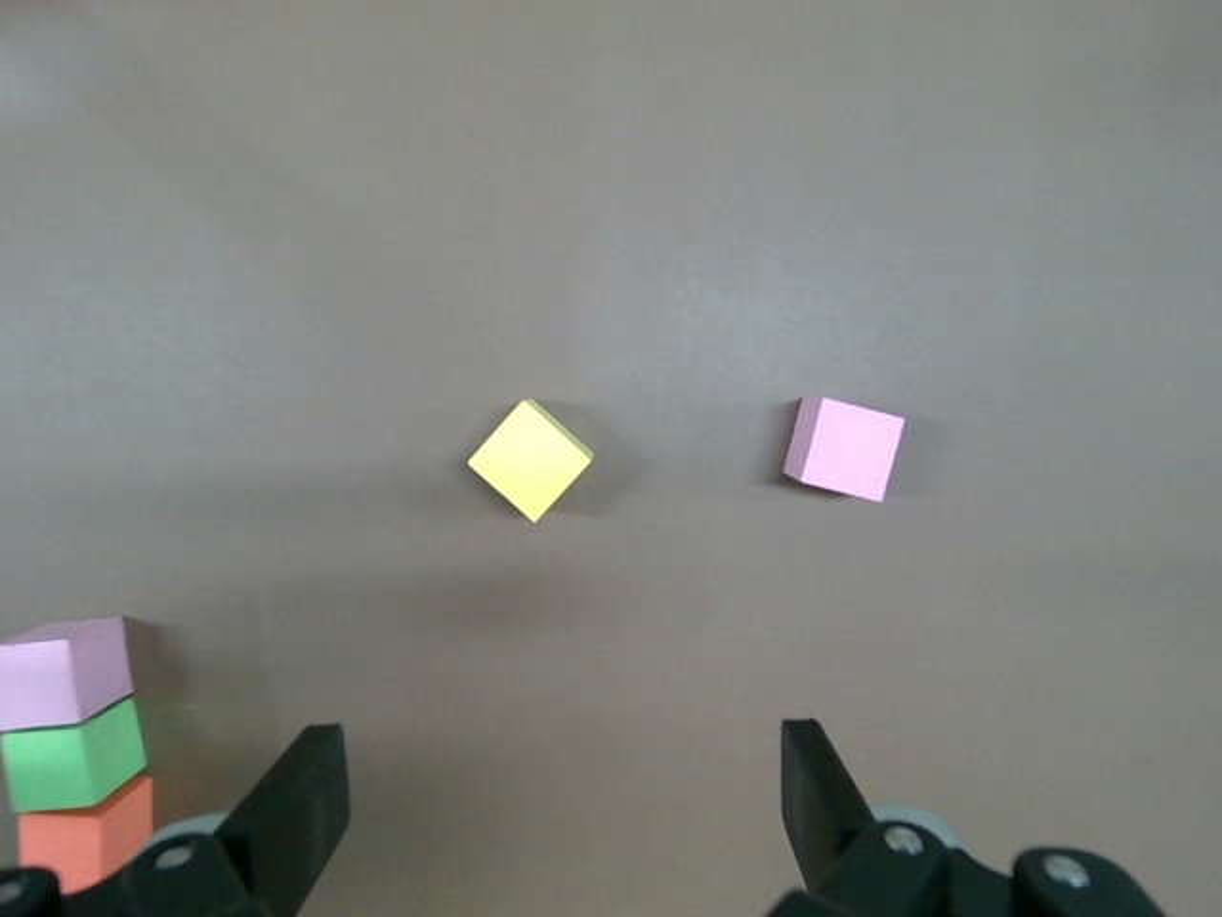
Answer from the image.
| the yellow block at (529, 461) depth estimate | 51 centimetres. |
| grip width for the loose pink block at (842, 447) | 8 centimetres. |
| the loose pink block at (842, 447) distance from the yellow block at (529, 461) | 22 centimetres. |
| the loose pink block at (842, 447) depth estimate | 51 centimetres. |
